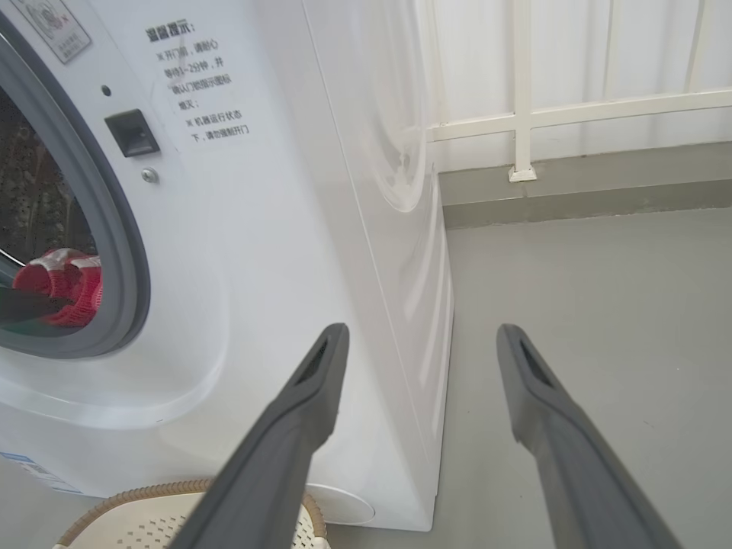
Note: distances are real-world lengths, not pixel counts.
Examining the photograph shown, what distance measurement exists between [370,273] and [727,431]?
0.546m

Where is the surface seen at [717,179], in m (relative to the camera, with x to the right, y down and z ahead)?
(0.855, -0.237, 0.820)

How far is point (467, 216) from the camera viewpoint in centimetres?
104.9

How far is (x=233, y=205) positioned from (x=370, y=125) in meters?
0.129

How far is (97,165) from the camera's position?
0.237 meters

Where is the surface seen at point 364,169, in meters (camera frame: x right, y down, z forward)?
(-0.001, -0.071, 0.263)

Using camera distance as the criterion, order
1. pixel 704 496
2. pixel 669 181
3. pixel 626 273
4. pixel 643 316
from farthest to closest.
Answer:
pixel 669 181 → pixel 626 273 → pixel 643 316 → pixel 704 496

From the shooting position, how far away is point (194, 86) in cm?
17.6

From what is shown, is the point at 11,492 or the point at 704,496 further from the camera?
the point at 11,492

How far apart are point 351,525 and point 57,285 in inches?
15.99

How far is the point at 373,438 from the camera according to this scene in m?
0.307

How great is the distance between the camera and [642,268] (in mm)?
741

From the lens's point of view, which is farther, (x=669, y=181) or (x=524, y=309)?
(x=669, y=181)

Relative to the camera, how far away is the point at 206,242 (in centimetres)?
24.7

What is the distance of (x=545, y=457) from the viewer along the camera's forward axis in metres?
0.069

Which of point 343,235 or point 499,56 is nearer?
point 343,235

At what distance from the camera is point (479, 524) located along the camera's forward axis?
0.420 metres

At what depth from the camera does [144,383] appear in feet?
1.195

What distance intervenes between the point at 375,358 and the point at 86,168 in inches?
8.17

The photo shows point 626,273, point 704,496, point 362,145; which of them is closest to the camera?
point 362,145

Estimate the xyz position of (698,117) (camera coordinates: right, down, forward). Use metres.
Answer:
(0.946, -0.457, 0.978)

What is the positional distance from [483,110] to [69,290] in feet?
3.502

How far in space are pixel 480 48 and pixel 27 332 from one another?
3.702 feet
